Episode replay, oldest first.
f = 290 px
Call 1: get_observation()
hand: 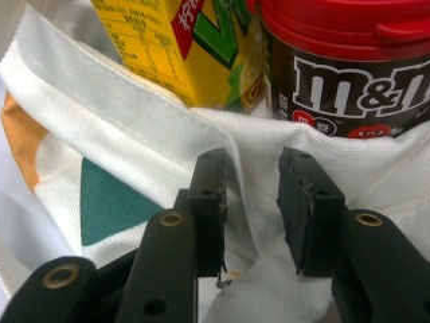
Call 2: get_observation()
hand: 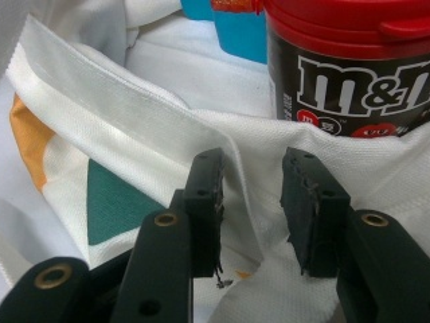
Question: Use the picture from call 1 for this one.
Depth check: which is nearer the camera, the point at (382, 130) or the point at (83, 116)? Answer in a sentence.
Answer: Comparing the point at (382, 130) with the point at (83, 116), the nearer to the camera is the point at (382, 130).

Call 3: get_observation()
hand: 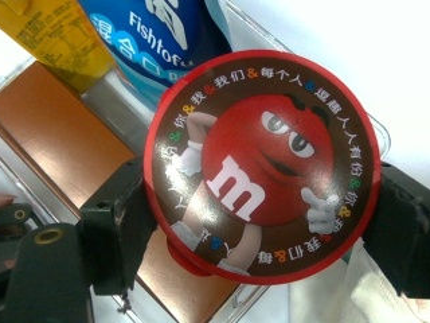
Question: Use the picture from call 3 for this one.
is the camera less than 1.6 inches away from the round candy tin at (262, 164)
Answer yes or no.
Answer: no

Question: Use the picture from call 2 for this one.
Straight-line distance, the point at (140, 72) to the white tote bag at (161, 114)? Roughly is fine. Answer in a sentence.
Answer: Going straight from the point at (140, 72) to the white tote bag at (161, 114) covers 4 inches.

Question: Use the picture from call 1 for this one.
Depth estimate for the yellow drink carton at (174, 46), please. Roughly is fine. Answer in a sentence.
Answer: The range from the camera to the yellow drink carton at (174, 46) is 4 inches.

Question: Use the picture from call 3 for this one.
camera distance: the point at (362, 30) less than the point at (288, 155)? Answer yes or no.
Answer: no

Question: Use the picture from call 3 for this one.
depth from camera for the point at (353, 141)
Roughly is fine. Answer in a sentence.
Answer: Relative to the camera, the point at (353, 141) sits at a depth of 3 inches.

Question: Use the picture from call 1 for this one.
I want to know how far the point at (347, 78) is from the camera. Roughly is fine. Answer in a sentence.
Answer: The distance from the camera to the point at (347, 78) is 3 inches.

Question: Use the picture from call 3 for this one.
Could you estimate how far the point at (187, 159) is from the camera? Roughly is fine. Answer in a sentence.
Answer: The point at (187, 159) appears at a camera distance of 3 inches.

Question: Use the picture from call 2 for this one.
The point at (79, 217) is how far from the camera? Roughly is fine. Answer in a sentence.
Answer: The scene depth at the point at (79, 217) is 5 inches.

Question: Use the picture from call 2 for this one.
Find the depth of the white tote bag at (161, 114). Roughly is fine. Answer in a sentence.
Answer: The image puts the white tote bag at (161, 114) at a depth of 4 inches.

